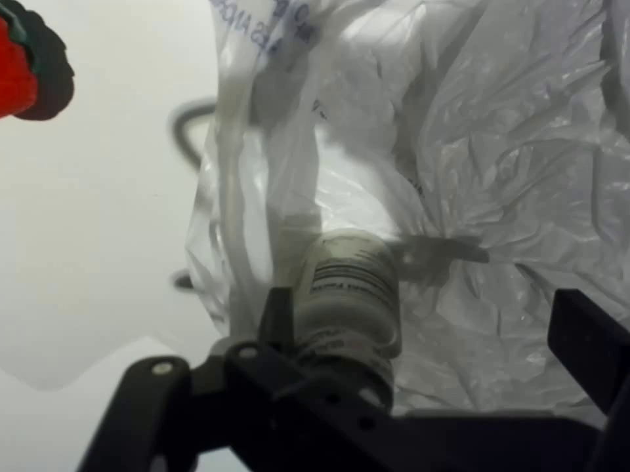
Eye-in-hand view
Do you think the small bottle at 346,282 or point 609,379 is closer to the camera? Point 609,379 is in front.
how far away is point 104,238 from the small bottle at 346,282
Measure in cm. It's about 12.9 centimeters.
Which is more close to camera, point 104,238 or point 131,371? Point 131,371 is closer.
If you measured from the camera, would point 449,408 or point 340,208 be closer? Point 340,208 is nearer the lens.
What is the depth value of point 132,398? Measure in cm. Roughly 9.9 centimeters from the viewpoint.
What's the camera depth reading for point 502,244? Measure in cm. It's roughly 21.1 centimeters from the lens.
